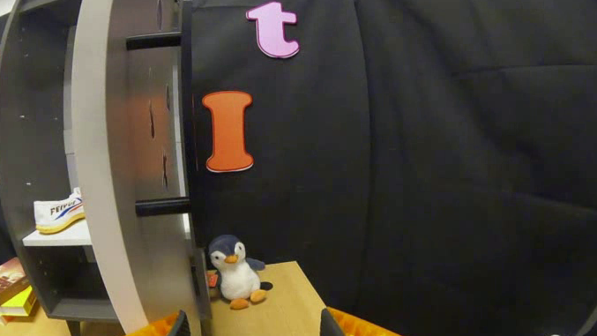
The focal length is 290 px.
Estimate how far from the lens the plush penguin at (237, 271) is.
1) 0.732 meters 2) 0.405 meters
1
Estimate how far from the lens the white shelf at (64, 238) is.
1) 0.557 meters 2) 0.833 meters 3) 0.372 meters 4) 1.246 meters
3
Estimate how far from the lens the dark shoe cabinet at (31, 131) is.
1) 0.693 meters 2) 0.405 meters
2
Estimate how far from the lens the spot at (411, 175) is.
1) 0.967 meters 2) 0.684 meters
1
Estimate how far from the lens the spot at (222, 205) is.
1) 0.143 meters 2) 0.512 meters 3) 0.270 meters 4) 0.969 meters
4
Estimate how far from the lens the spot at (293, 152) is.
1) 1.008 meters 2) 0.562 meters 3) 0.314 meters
1
